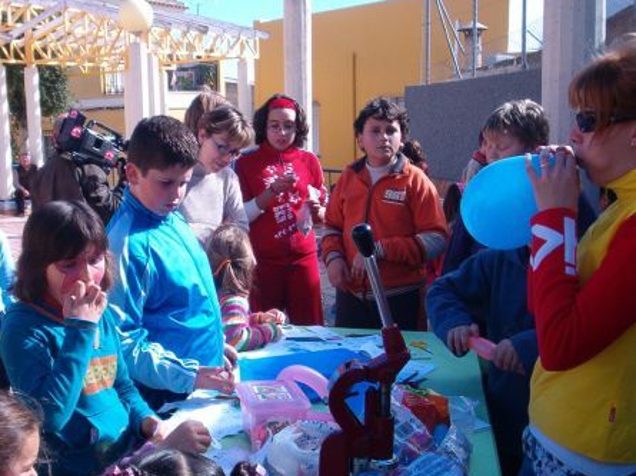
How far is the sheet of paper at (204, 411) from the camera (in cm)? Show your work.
Opposite edges: (162, 408), (242, 419)
Physical span ~ 24.2 cm
Apparent span = sqrt((242 - 162)**2 + (419 - 408)**2) = 81 px
Focal length ~ 710 px
Depth = focal length * physical span / apparent span = 710 * 24.2 / 81 = 212.1 cm
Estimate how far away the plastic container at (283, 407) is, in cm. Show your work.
Opposite edges: (243, 417), (328, 390)
Physical span ~ 23.9 cm
Apparent span = sqrt((328 - 243)**2 + (417 - 390)**2) = 89 px
Depth = focal length * physical span / apparent span = 710 * 23.9 / 89 = 190.7 cm
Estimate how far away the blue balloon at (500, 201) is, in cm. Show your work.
Opposite edges: (503, 158), (503, 250)
Physical span ~ 22.4 cm
Apparent span = 250 - 158 = 92 px
Depth = focal length * physical span / apparent span = 710 * 22.4 / 92 = 172.9 cm
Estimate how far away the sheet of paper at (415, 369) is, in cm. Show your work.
Opposite edges: (399, 372), (434, 369)
Physical span ~ 12.0 cm
Apparent span = sqrt((434 - 399)**2 + (372 - 369)**2) = 35 px
Depth = focal length * physical span / apparent span = 710 * 12.0 / 35 = 243.4 cm
